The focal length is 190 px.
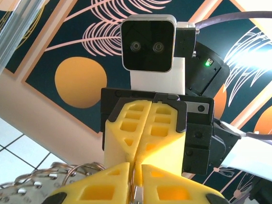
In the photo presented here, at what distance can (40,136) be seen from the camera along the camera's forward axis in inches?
26.16

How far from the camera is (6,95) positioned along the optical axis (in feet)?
2.136

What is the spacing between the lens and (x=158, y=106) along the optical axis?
142mm

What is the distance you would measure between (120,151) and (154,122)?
32 mm

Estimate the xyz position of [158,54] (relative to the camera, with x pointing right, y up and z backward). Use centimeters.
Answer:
(1.8, 3.8, -15.4)

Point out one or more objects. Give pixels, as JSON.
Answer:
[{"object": "fringed keyring", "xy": [33, 191]}]

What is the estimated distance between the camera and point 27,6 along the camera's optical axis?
1.848 feet

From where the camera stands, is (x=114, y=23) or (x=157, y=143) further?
(x=114, y=23)

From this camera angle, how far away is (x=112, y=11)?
0.590 meters

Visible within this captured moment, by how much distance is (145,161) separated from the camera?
95mm

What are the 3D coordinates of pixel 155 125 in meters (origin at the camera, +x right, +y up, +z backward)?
(0.013, -0.015, -0.120)

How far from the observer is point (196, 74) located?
0.228 m

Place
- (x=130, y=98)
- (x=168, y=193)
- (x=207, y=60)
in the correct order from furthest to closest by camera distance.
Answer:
(x=207, y=60) > (x=130, y=98) > (x=168, y=193)

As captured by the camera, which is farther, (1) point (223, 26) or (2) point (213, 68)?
(1) point (223, 26)

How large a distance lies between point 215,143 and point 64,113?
1.799 ft

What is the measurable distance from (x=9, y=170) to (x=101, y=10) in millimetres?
515

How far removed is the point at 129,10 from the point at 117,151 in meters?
0.574

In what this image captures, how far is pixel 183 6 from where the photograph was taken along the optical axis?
0.586 metres
